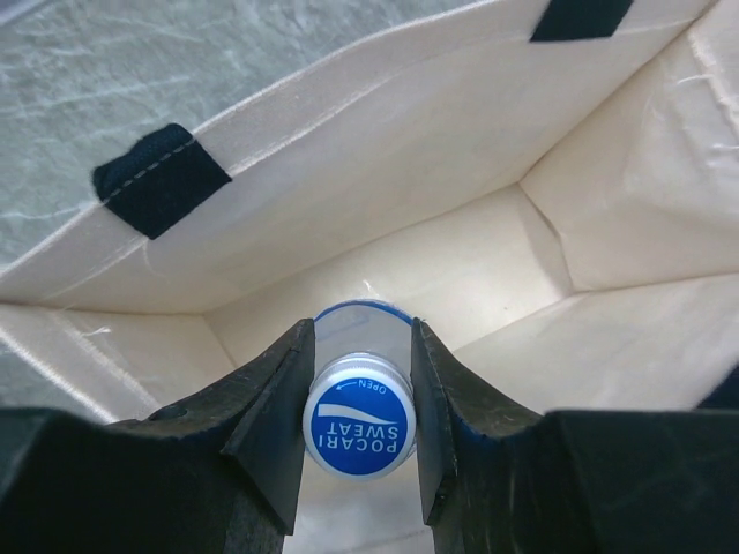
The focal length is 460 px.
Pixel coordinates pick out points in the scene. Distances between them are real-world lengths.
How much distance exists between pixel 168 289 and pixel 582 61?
0.232 m

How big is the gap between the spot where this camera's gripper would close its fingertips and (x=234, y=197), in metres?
0.083

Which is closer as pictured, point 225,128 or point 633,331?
point 225,128

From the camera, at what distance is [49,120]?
40.7 centimetres

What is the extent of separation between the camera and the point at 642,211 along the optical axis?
27.4 cm

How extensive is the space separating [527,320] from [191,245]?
309 millimetres

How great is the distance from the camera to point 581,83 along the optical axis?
0.800 feet

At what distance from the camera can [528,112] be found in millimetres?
263

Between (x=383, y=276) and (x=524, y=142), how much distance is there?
17.1 cm

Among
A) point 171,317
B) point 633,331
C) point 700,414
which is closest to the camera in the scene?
point 700,414

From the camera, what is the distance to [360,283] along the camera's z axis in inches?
16.19

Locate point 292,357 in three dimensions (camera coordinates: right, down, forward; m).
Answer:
(-0.021, 0.020, 0.110)

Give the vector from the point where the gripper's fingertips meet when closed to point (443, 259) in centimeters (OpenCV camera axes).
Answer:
(6.6, -3.3, 27.1)

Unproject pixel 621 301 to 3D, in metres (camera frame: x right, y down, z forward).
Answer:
(0.172, 0.019, 0.318)

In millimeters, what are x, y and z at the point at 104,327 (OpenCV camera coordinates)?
(-113, 22, 186)

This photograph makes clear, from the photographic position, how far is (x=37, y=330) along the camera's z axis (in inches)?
5.90

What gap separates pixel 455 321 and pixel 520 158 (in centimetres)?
15.6

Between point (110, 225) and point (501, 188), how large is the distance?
0.348 meters

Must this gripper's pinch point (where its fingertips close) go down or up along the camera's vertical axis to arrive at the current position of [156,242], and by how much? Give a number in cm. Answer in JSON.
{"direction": "up", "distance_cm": 3.1}

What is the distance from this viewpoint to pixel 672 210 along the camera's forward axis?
252mm

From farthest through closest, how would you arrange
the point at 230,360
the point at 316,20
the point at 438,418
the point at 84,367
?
the point at 316,20 → the point at 230,360 → the point at 84,367 → the point at 438,418

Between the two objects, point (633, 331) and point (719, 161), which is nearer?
point (719, 161)

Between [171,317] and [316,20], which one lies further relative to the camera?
[316,20]

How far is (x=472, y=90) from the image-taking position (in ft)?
0.745

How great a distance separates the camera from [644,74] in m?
0.239

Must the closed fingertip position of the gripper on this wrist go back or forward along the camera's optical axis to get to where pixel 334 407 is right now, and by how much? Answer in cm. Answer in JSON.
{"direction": "back", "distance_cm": 3.9}

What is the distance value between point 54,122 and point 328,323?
404mm
